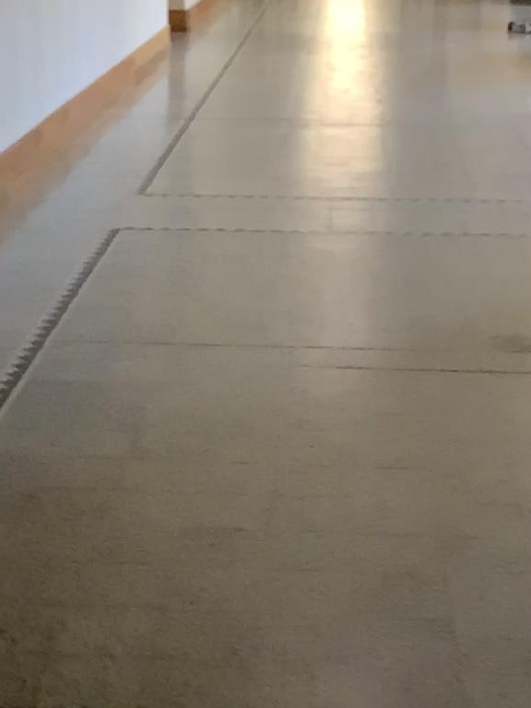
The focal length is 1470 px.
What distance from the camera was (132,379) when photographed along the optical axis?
4495 millimetres

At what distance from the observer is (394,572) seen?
10.9 feet

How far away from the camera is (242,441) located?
13.3 feet

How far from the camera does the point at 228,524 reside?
3552 mm
